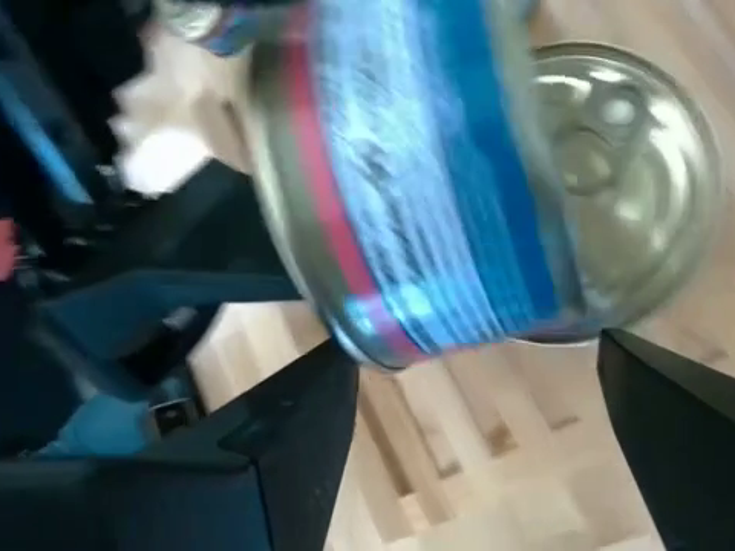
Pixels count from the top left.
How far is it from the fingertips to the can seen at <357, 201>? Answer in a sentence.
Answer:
From the fingertips, the distance to the can seen at <357, 201> comes to 0.045 m.
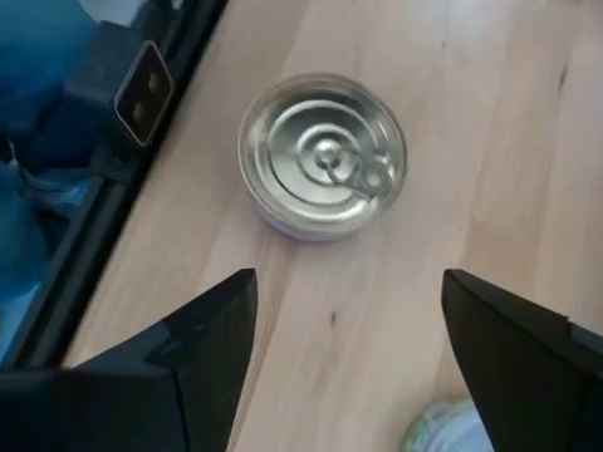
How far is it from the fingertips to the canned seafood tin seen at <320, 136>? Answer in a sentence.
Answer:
From the fingertips, the distance to the canned seafood tin seen at <320, 136> comes to 0.119 m.
